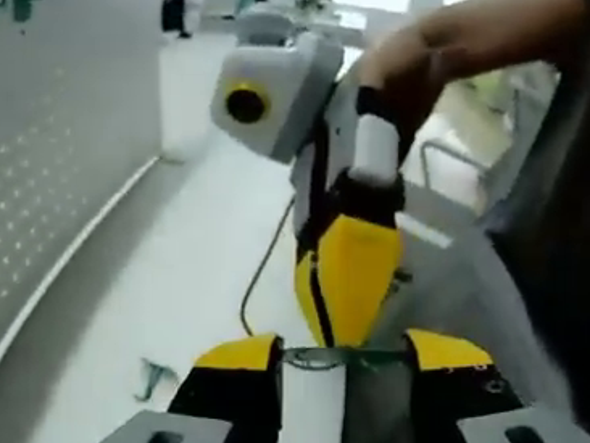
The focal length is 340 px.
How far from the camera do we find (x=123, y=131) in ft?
1.540

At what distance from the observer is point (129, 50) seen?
421 millimetres

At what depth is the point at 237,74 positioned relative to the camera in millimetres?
171

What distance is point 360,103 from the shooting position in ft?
0.495

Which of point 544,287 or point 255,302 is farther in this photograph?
point 255,302

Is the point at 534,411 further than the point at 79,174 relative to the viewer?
No

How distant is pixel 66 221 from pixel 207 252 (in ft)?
0.642

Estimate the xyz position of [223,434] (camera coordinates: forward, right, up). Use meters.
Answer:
(0.060, -0.016, -0.044)

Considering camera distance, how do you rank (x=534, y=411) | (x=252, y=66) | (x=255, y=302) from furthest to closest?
(x=255, y=302)
(x=252, y=66)
(x=534, y=411)

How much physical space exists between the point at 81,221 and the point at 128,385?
0.788 feet

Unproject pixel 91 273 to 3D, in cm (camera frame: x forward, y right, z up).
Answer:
(37.5, -25.8, -7.2)

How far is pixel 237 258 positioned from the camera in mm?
429

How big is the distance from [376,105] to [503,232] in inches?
5.85

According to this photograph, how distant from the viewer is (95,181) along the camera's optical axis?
42.6 cm

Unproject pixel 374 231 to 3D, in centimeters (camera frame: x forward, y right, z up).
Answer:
(12.6, 3.0, -0.4)

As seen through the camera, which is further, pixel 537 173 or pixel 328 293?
pixel 537 173

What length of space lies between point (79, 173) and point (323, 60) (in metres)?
0.373

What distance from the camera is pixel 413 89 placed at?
0.690ft

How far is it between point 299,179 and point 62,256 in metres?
0.360

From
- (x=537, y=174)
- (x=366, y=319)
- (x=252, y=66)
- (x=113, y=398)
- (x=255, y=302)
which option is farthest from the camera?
(x=255, y=302)

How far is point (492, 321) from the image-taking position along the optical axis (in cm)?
20.3

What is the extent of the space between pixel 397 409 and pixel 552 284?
0.188m

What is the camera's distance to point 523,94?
0.983 meters
